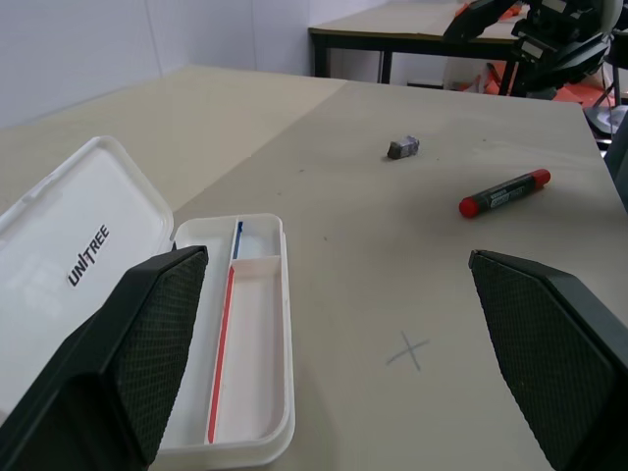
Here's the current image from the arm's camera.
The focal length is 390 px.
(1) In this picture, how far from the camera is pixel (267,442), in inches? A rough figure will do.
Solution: ~7 inches
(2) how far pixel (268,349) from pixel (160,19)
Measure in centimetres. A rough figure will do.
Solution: ~78 centimetres
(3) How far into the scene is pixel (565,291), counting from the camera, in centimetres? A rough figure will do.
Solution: ~7 centimetres
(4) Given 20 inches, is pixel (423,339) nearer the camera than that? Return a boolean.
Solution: True
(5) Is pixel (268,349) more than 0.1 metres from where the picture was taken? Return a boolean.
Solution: True
